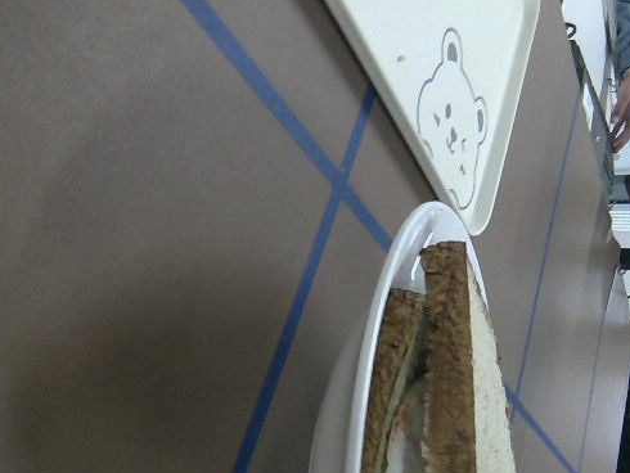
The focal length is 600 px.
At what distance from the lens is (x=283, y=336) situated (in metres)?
0.278

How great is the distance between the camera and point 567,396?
32.05 inches

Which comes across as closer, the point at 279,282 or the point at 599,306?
the point at 279,282

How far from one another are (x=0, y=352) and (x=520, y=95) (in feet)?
1.540

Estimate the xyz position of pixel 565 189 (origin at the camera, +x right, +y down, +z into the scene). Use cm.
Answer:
(30.2, -5.6, 73.6)

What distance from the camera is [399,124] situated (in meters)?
0.357

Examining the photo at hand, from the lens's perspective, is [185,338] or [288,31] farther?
[288,31]

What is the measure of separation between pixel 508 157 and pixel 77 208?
44.0cm

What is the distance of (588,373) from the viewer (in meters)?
0.931

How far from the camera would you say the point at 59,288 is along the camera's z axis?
7.25 inches

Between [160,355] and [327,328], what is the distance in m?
0.113

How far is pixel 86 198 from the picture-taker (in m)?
0.192

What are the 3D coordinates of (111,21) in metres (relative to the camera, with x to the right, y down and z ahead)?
(-0.067, -0.071, 0.198)

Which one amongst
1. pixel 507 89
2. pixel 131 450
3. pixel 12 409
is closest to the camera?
pixel 12 409

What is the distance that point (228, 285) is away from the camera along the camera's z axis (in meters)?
0.247

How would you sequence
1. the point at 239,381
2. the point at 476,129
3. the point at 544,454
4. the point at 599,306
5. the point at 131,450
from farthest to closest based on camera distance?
the point at 599,306
the point at 544,454
the point at 476,129
the point at 239,381
the point at 131,450

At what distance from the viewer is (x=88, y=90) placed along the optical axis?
0.192 m

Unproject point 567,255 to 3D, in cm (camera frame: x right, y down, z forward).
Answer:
(32.0, 2.4, 76.8)

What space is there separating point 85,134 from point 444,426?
14.4 centimetres

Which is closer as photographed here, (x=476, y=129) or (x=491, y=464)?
(x=491, y=464)

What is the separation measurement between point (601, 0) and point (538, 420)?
1.017 m

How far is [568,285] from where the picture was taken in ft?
2.550

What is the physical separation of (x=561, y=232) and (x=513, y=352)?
0.679 ft
